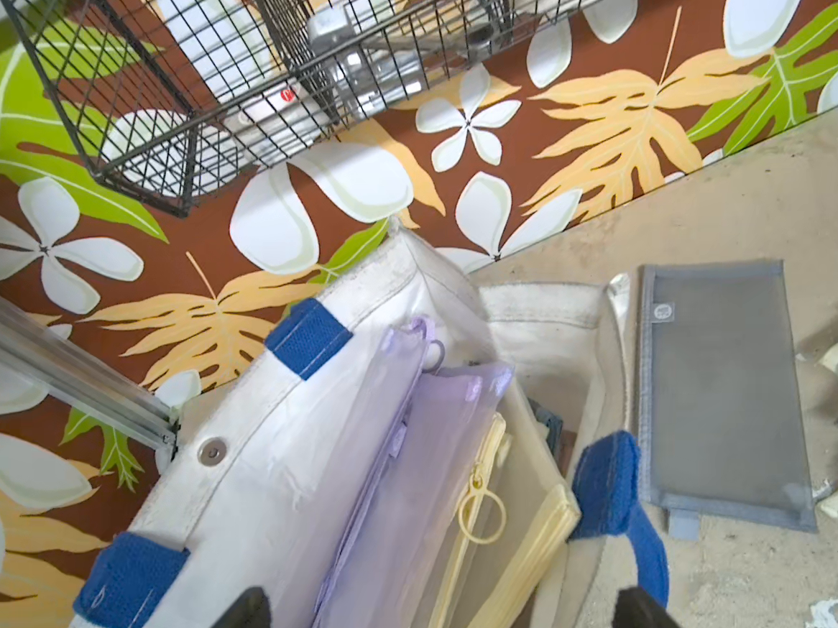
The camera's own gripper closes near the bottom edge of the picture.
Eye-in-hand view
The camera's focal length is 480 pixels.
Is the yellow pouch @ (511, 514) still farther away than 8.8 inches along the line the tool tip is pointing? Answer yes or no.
no

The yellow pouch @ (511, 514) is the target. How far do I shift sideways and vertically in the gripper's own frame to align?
right by 1.2 inches; down by 3.0 inches

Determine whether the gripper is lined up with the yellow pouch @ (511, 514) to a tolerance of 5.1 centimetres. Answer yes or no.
no

